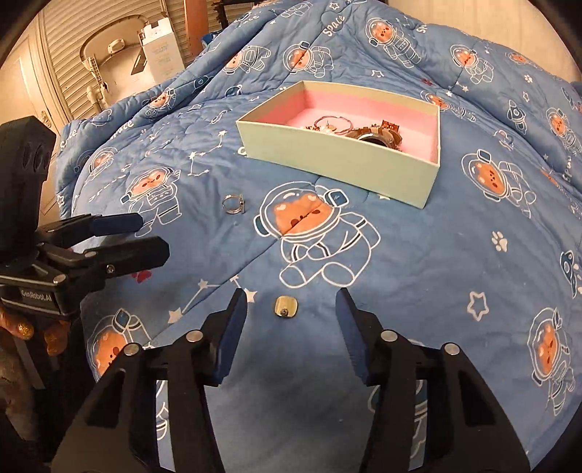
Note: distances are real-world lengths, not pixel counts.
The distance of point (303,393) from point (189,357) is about 68 millimetres.
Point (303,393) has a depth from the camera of 96 millimetres.
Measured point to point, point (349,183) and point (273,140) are 84 millimetres apart.
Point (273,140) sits 205 millimetres from the camera.
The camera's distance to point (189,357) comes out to 61 millimetres.
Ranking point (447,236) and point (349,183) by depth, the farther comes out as point (349,183).
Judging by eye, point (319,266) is 148 millimetres from the camera.
